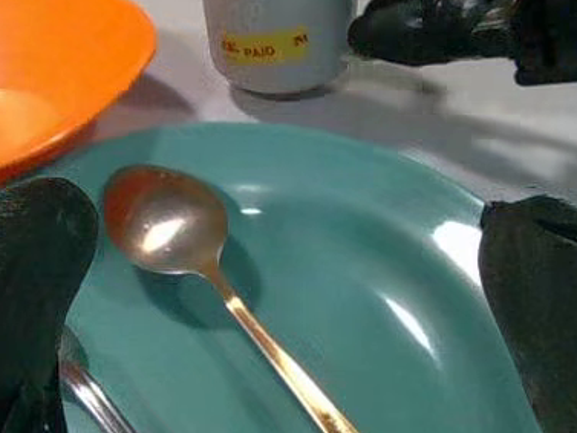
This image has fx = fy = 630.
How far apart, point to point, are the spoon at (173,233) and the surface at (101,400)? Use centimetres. 5.8
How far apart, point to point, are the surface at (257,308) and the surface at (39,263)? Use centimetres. 14.1
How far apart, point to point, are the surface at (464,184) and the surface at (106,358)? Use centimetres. 15.6
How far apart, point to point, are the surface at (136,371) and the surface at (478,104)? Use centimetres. 19.9
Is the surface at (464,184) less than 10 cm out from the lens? no
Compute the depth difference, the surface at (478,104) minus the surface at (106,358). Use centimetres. 10.2
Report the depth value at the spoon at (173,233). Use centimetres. 21.4
